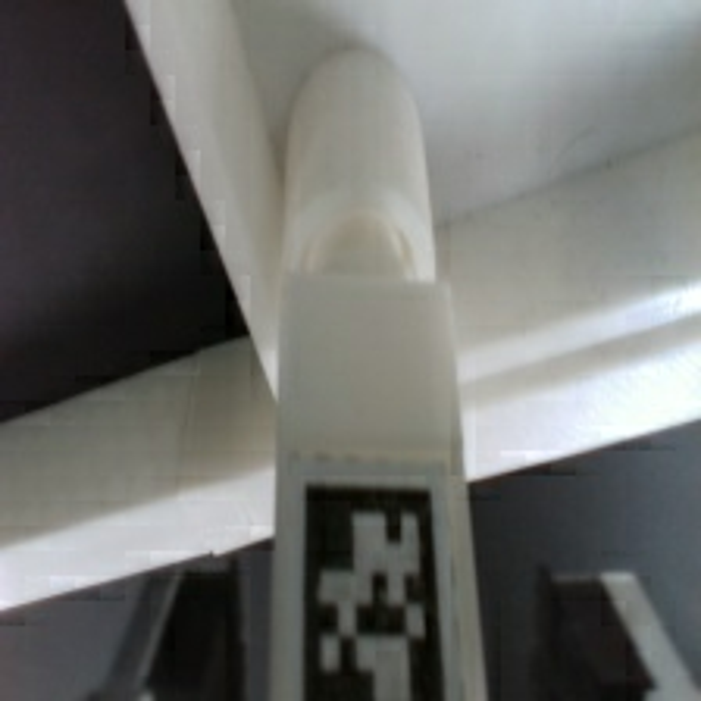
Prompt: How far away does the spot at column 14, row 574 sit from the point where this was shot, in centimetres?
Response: About 15.4 cm.

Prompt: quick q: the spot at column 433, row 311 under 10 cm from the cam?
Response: Yes

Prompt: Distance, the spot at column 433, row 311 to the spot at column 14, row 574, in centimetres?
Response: Looks like 14.6 cm.

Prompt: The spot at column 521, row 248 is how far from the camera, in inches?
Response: Somewhere near 4.9 in.

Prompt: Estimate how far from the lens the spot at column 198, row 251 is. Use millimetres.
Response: Depth: 138 mm.

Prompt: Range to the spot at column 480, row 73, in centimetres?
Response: Looks like 11.3 cm.

